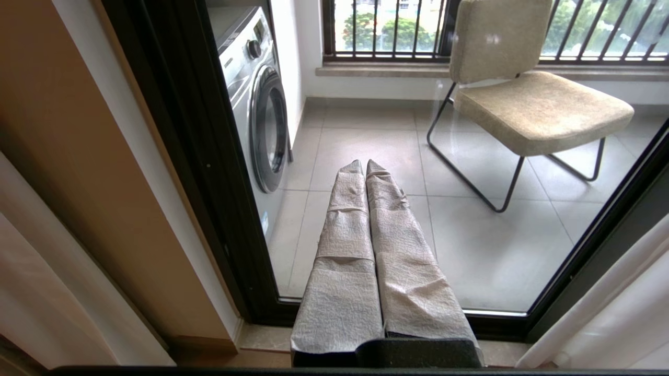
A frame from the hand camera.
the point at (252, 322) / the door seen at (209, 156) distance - 2 feet
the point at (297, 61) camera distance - 7 feet
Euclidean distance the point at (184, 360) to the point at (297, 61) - 5 feet
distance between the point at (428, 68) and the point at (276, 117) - 4 feet
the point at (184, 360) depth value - 4 feet
